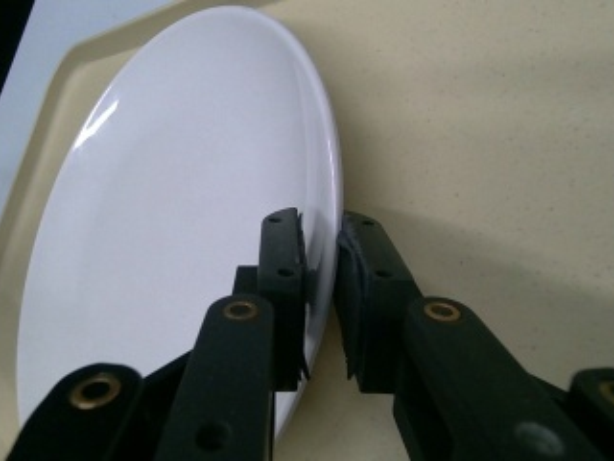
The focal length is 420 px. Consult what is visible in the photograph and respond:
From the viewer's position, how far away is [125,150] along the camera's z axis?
0.683ft

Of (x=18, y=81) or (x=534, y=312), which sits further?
(x=18, y=81)

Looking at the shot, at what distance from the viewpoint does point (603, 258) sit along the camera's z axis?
0.089 meters

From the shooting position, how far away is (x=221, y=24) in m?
0.165

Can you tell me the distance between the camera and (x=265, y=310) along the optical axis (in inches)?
2.67

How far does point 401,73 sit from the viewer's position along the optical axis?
13.1cm

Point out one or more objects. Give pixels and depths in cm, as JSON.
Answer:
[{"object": "plate", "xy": [183, 191], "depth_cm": 17.5}]

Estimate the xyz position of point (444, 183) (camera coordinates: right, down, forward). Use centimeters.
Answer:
(3.6, -1.3, 11.3)

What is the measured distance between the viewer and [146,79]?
0.648ft

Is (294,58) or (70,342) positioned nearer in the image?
(294,58)

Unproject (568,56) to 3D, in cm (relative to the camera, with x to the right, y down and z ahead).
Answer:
(6.2, -4.2, 10.3)

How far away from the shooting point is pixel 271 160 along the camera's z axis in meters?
0.140

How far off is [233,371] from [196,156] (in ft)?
0.444

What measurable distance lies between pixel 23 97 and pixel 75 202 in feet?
0.749

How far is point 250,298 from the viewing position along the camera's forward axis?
7.1 centimetres

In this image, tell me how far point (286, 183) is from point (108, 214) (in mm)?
121

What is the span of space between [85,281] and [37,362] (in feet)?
0.149
